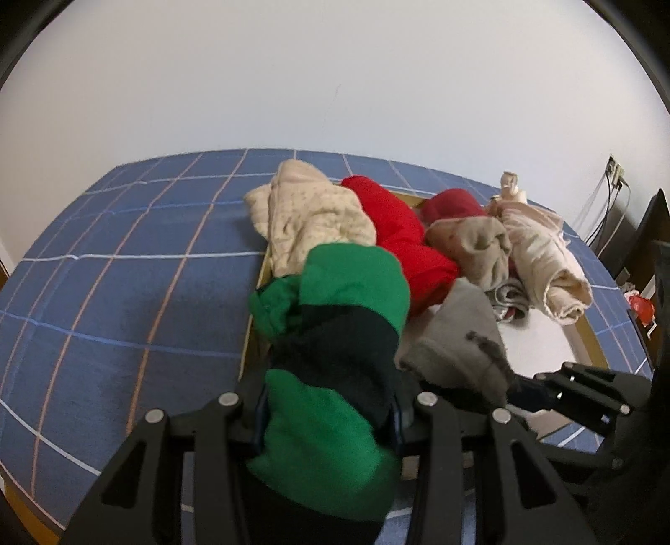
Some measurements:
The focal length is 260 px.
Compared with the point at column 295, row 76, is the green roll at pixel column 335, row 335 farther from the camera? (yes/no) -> no
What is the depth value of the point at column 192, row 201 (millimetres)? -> around 266 mm
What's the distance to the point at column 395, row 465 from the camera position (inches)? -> around 2.7 in
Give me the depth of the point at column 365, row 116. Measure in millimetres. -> around 390 mm
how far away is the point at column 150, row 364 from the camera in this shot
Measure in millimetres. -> around 127 mm
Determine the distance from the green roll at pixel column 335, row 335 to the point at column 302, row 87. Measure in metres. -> around 0.442 m
